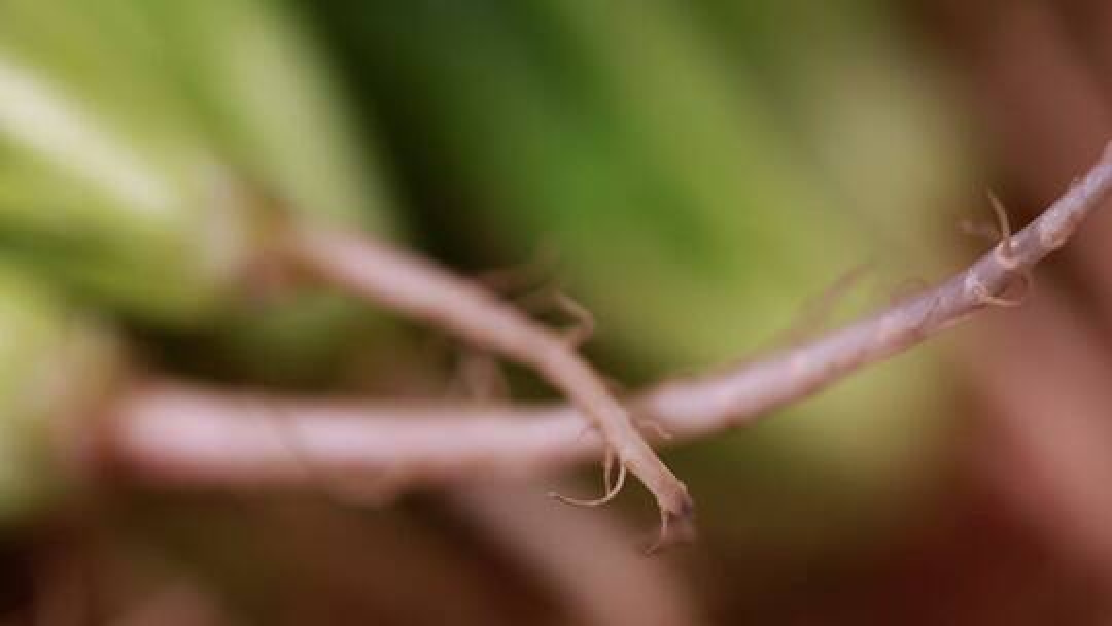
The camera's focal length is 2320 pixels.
(1) What's the depth of the pale brown root at [484, 332] in this frame? In centimeters, please. Format: JSON
Solution: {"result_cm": 10.4}
(2) What's the actual width across the pale brown root at [484, 332]? In centimeters, please. Format: JSON
Solution: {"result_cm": 0.2}
